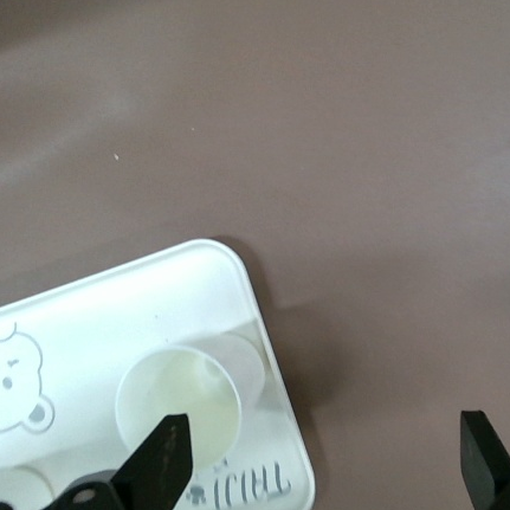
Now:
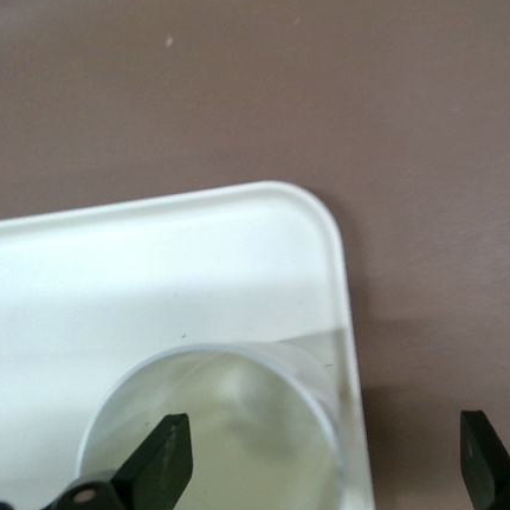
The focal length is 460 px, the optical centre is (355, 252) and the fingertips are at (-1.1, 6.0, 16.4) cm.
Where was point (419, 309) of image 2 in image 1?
[306, 297]
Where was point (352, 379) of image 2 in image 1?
[268, 348]
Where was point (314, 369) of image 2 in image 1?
[244, 347]
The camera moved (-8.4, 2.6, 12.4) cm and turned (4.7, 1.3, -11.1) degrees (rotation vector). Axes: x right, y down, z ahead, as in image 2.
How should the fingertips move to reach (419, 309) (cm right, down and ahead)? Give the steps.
In image 1: (306, 297)
Lens distortion: small
Without the rotation = (306, 297) rotated by (-4.7, -1.3, 11.1) degrees = (283, 324)
Parallax in x = 283 - 419 = -136 px
Pixels from centre = 283 - 355 = -72 px
Depth = (focal length * move right - pixels from centre * move ahead) / parallax = (460 * (-8.4) - (-72) * 12.4) / (-136) = (-3864 - (-892.8)) / (-136) = -2971.2 / (-136) = 21.8 cm
Right of the camera = (x - centre x) * depth / focal length = (419 - 355) * 21.8 / 460 = 3.0 cm
Down from the camera = (y - centre y) * depth / focal length = (309 - 252) * 21.8 / 460 = 2.7 cm
Offset = (right, down, depth) - fingertips = (3.0, 2.7, 21.8) - (-1.1, 6.0, 16.4) = (4.1, -3.3, 5.4) cm
Between the fingers? no
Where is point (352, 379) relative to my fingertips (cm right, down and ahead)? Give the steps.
In image 1: (268, 348)
Lens distortion: small
Without the rotation = (268, 348) rotated by (-4.7, -1.3, 11.1) degrees = (234, 368)
Parallax in x = 234 - 352 = -118 px
Pixels from centre = 234 - 355 = -121 px
Depth = (focal length * move right - pixels from centre * move ahead) / parallax = (460 * (-8.4) - (-121) * 12.4) / (-118) = (-3864 - (-1500.4)) / (-118) = -2363.6 / (-118) = 20.0 cm
Right of the camera = (x - centre x) * depth / focal length = (352 - 355) * 20.0 / 460 = -0.1 cm
Down from the camera = (y - centre y) * depth / focal length = (379 - 252) * 20.0 / 460 = 5.5 cm
Offset = (right, down, depth) - fingertips = (-0.1, 5.5, 20.0) - (-1.1, 6.0, 16.4) = (1.0, -0.5, 3.6) cm
Between the fingers? no
